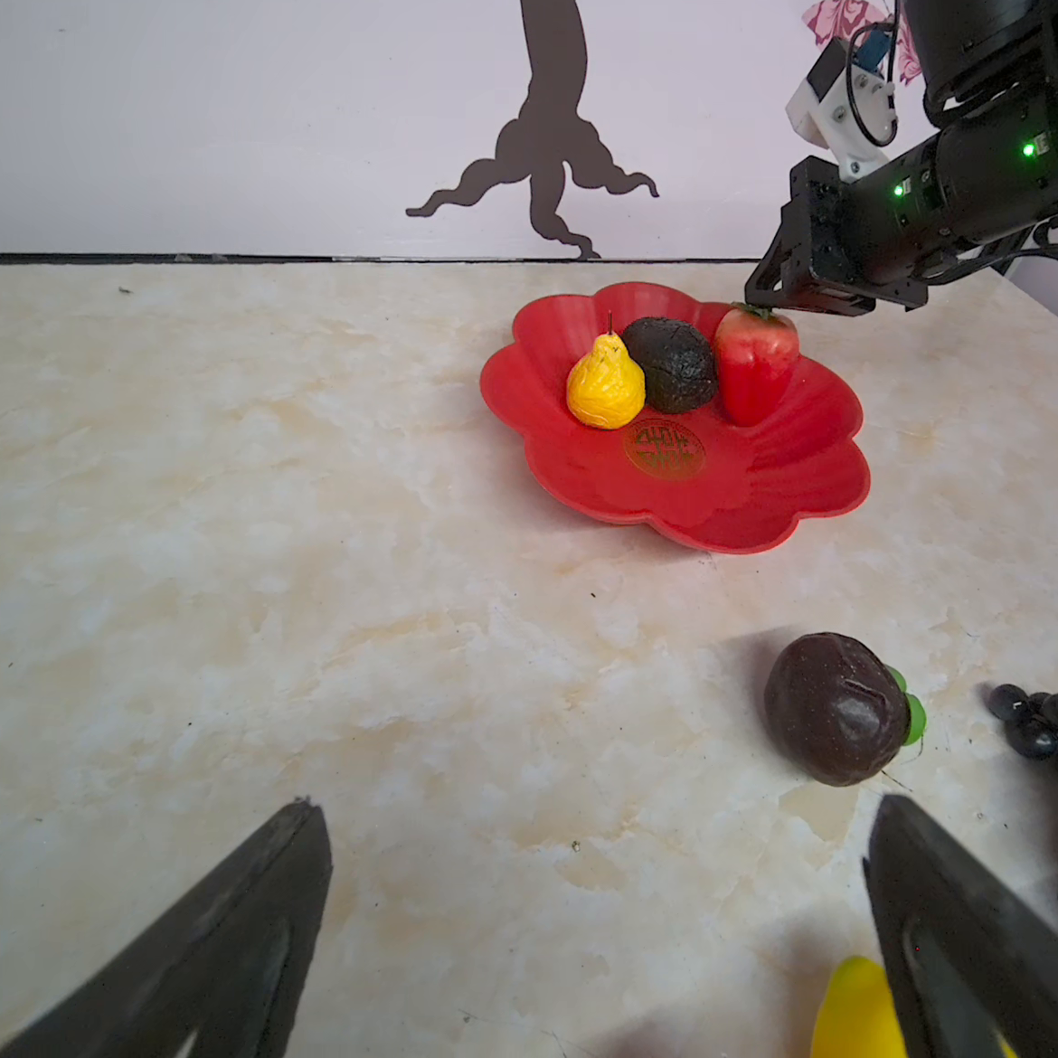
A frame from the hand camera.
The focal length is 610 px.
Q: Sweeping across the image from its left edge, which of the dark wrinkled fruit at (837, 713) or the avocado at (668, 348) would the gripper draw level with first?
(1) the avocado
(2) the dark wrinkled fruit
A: (1)
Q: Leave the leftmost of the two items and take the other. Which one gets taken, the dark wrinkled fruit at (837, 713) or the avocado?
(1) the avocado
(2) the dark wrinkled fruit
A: (2)
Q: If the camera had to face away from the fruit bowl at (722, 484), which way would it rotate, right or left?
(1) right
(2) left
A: (2)
